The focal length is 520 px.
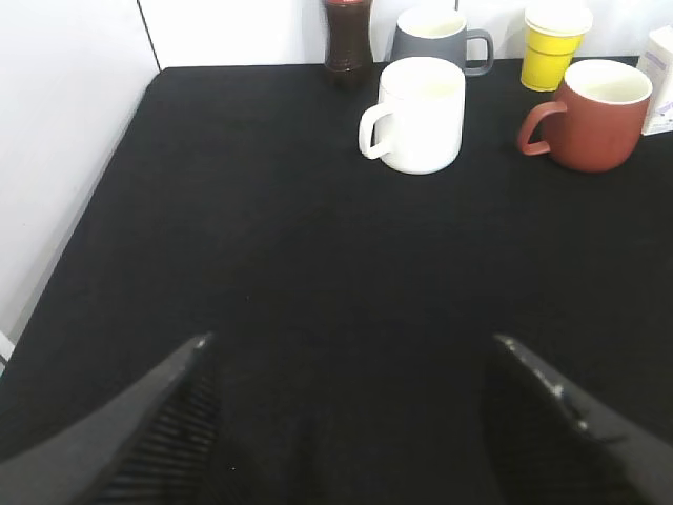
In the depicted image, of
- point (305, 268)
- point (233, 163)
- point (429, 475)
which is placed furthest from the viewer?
point (233, 163)

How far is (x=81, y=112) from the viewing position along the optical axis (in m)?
0.52

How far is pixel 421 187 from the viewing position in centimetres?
48.6

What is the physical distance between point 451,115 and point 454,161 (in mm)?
59

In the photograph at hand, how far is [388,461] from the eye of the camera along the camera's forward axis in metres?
0.31

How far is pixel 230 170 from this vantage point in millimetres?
514

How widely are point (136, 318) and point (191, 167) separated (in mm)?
181

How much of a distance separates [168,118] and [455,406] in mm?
430

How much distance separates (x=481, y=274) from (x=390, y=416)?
14.0 centimetres

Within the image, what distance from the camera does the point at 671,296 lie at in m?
0.39

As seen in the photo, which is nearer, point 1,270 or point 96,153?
point 1,270

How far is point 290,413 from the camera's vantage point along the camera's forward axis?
33.1 centimetres

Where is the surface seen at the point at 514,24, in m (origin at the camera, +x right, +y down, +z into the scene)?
(0.214, -0.253, 0.627)

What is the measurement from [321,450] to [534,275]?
0.21m

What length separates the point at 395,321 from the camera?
1.239ft

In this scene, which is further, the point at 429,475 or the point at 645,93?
the point at 645,93

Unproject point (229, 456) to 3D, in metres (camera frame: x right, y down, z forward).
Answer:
(-0.064, 0.133, 0.314)

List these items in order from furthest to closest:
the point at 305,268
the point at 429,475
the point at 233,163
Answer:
the point at 233,163, the point at 305,268, the point at 429,475

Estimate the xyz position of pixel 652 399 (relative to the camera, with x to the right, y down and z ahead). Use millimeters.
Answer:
(200, 104, 331)

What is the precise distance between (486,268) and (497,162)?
14.4cm

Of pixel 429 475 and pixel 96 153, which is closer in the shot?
pixel 429 475

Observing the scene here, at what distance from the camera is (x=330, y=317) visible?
0.38 m

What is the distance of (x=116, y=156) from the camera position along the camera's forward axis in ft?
1.74
